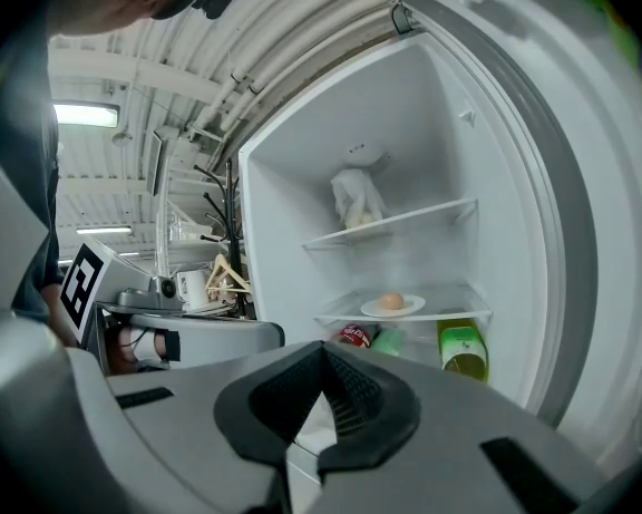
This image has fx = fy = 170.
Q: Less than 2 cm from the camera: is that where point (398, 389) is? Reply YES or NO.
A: NO
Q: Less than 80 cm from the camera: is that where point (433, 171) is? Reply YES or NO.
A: YES
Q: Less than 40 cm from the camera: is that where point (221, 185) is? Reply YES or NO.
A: NO
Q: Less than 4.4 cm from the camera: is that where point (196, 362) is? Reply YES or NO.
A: NO
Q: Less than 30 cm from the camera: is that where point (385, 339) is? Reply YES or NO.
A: NO
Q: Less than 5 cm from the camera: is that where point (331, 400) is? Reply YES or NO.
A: NO
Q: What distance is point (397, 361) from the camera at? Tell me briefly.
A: The camera is 7.4 cm from point (397, 361).
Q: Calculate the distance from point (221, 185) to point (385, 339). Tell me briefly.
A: Roughly 92.3 cm.
